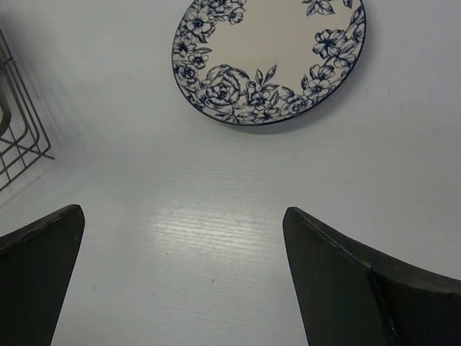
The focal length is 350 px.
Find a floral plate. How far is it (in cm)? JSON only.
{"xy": [269, 40], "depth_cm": 40.4}
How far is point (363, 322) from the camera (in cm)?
7.8
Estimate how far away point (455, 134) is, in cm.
31.8
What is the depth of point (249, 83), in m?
0.40
